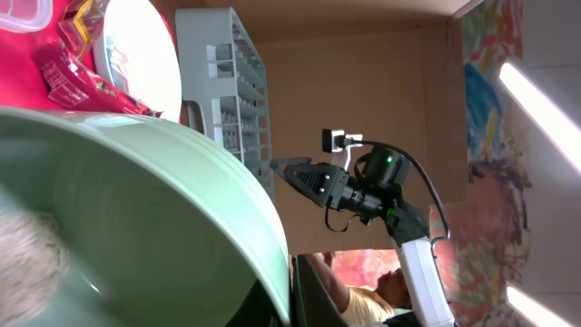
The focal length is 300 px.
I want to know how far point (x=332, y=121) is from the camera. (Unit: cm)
99.7 cm
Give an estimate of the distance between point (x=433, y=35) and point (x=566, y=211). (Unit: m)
0.865 m
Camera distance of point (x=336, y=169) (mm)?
437 mm
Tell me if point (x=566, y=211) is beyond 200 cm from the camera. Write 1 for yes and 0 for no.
0
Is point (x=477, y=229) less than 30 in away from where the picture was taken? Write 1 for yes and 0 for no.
0
